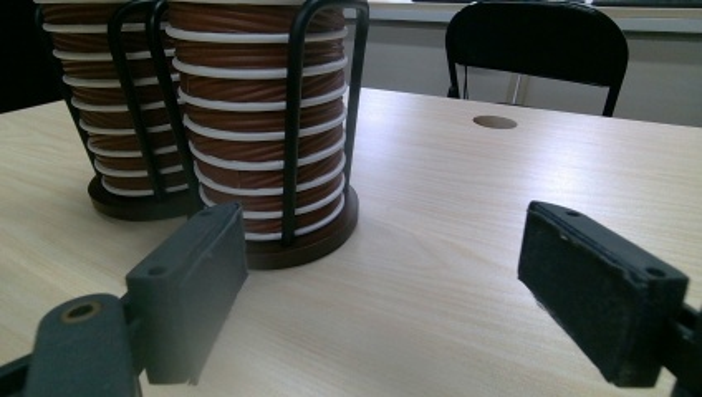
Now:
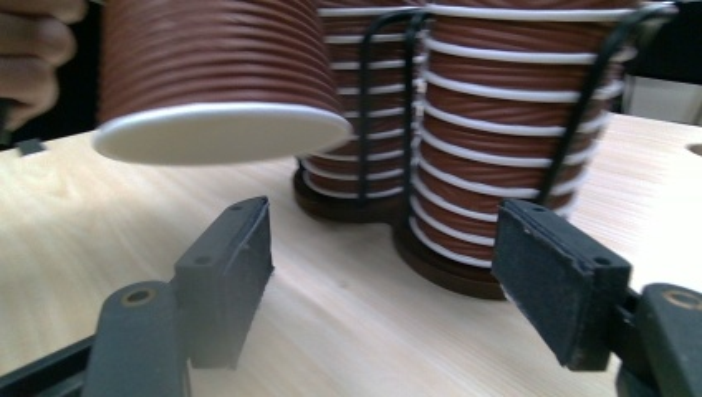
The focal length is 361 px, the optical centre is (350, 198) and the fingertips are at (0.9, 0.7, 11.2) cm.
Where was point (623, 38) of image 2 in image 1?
[307, 18]
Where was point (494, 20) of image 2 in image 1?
[207, 5]
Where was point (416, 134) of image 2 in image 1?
[183, 123]
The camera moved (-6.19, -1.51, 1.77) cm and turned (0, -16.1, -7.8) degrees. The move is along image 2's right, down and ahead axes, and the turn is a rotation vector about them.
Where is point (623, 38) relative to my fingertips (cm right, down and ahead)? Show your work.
Same point in image 1: (307, 18)
Lens distortion: small
Without the rotation = (307, 18) rotated by (0, 16.1, 7.8) degrees = (434, 18)
Shift in x = 434 - 623 = -189 px
Pixels from centre = 434 - 350 = 84 px
Depth = (focal length * move right - pixels from centre * move ahead) / shift = (361 * (-6.19) - 84 * 1.77) / (-189) = (-2234.59 - 148.68) / (-189) = -2383.27 / (-189) = 12.6 cm
Right of the camera = (x - centre x) * depth / focal length = (623 - 350) * 12.6 / 361 = 9.5 cm
Down from the camera = (y - centre y) * depth / focal length = (38 - 198) * 12.6 / 361 = -5.6 cm
From the fingertips = (right, down, depth) - fingertips = (9.5, -5.6, 12.6) - (0.9, 0.7, 11.2) = (8.6, -6.3, 1.4) cm
Between the fingers? no
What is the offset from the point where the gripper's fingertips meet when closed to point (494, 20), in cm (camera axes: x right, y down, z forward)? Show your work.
Same point in image 1: (207, 5)
Lens distortion: small
Without the rotation = (207, 5) rotated by (0, 16.1, 7.8) degrees = (340, 6)
Shift in x = 340 - 494 = -154 px
Pixels from centre = 340 - 350 = -10 px
Depth = (focal length * move right - pixels from centre * move ahead) / shift = (361 * (-6.19) - (-10) * 1.77) / (-154) = (-2234.59 - (-17.7)) / (-154) = -2216.89 / (-154) = 14.4 cm
Right of the camera = (x - centre x) * depth / focal length = (494 - 350) * 14.4 / 361 = 5.7 cm
Down from the camera = (y - centre y) * depth / focal length = (20 - 198) * 14.4 / 361 = -7.1 cm
From the fingertips = (right, down, depth) - fingertips = (5.7, -7.1, 14.4) - (0.9, 0.7, 11.2) = (4.8, -7.8, 3.2) cm
Between the fingers? no
